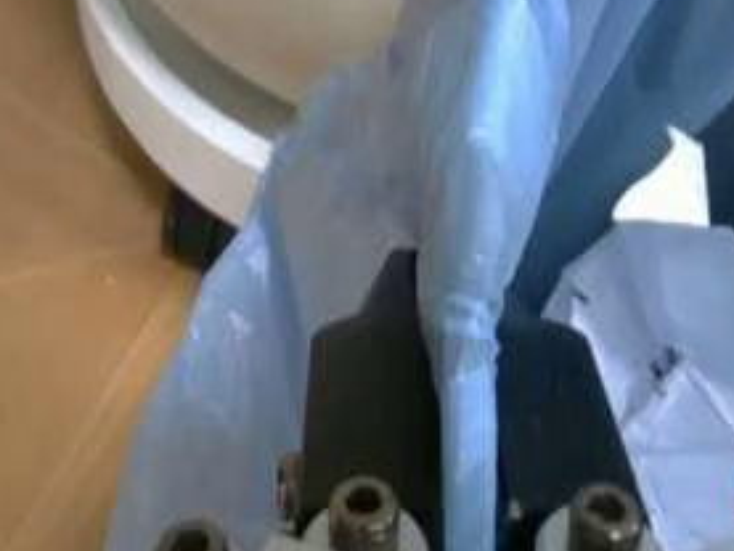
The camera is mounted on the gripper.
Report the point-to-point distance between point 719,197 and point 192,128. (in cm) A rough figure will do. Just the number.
29

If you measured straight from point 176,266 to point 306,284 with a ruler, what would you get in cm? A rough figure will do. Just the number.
40

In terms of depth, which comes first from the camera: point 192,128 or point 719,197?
point 719,197

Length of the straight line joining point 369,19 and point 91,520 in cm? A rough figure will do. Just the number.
26

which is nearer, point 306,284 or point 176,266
point 306,284

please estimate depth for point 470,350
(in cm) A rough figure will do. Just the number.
10

